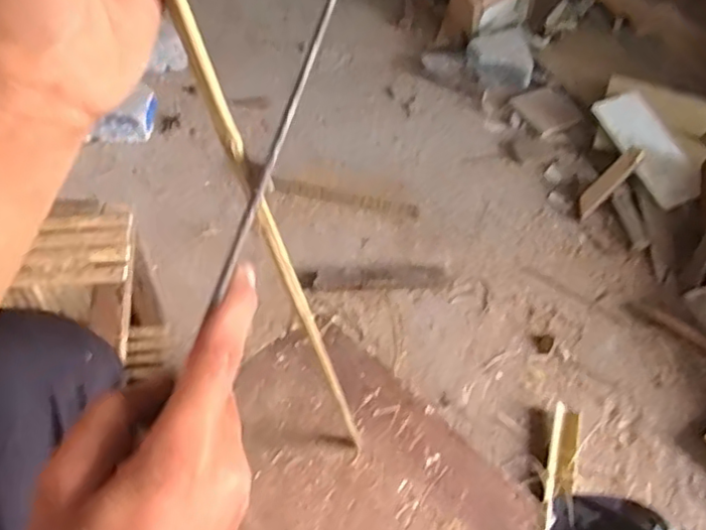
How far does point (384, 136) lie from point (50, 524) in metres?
1.056

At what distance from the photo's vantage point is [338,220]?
106.1 centimetres

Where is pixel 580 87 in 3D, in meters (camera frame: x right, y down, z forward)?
(0.490, -0.382, 1.321)

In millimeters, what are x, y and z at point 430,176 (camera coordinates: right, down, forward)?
(144, -163, 1147)

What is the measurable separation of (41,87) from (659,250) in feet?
3.584

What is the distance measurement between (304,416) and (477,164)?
72.4cm

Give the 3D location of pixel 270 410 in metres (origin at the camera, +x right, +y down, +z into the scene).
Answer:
(-0.081, 0.143, 0.615)

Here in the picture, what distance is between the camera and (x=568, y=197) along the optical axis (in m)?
1.154

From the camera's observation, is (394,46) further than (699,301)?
Yes

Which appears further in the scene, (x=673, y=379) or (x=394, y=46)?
(x=394, y=46)

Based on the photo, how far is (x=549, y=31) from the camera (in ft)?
4.559

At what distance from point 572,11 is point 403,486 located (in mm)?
1238

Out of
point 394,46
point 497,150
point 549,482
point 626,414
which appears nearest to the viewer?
point 549,482

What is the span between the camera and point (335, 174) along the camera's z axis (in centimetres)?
110.8

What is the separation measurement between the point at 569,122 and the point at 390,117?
1.237 feet

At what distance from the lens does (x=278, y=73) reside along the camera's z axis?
1.328 metres

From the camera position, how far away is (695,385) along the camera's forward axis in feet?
3.038

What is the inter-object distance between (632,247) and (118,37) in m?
1.055

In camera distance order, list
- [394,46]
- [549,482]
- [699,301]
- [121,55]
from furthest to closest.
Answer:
1. [394,46]
2. [699,301]
3. [549,482]
4. [121,55]

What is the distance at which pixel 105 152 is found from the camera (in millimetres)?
1115

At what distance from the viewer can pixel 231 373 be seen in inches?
9.84

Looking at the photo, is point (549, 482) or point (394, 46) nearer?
point (549, 482)

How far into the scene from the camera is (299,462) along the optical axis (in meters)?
0.585
